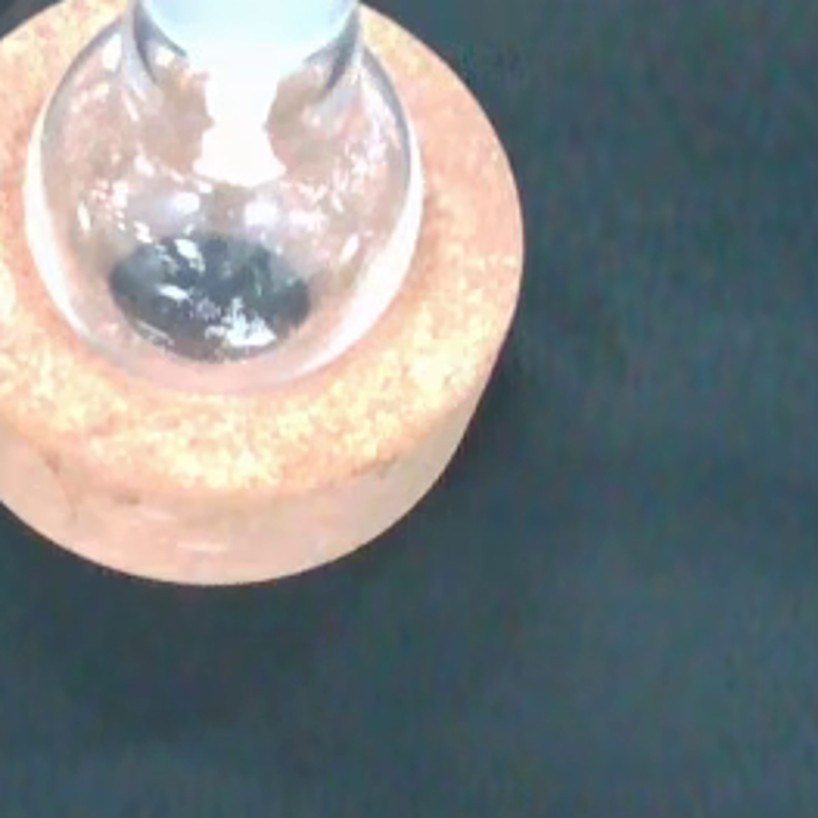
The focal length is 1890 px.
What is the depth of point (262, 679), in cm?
24.6
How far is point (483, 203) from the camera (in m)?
0.242
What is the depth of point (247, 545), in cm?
24.0
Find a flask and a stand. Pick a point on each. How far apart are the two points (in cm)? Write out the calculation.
Flask: at (222, 209), depth ~ 22.3 cm
Stand: at (206, 430), depth ~ 22.8 cm
Offset across the image ~ 2.6 cm
Depth offset = 22.8 - 22.3 = 0.5 cm
Total distance = sqrt(offset across the image**2 + depth offset**2) = sqrt(2.6**2 + 0.5**2) = 2.6 cm
